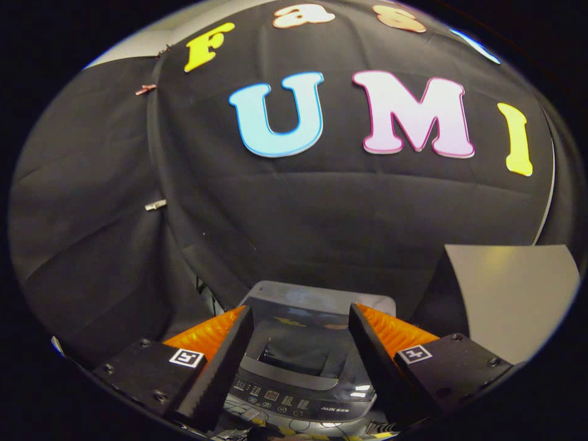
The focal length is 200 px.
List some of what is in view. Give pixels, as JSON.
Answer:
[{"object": "control panel", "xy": [288, 401]}, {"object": "small grey top-loading washing machine", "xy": [305, 362]}, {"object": "pale grey panel", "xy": [511, 294]}]

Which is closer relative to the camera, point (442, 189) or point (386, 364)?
point (386, 364)

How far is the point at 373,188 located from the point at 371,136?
0.178m

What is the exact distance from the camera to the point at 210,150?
0.687 meters

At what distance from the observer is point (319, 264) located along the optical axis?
2.452 ft

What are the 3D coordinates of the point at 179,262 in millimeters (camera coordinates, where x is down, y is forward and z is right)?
(241, 900, -599)

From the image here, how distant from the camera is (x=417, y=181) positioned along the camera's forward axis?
498mm

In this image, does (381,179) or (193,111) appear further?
(193,111)

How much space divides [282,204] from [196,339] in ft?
2.031

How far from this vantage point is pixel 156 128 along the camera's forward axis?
0.692m

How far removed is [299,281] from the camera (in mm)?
826

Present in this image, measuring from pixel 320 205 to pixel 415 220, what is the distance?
31.5 cm

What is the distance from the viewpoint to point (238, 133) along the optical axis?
62.3cm

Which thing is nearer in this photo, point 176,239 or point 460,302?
point 460,302

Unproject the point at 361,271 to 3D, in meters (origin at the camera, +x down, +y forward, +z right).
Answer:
(0.214, 0.695, 0.249)

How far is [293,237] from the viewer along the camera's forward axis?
732 millimetres

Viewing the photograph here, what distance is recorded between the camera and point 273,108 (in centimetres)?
54.6

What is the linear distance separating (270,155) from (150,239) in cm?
70.0
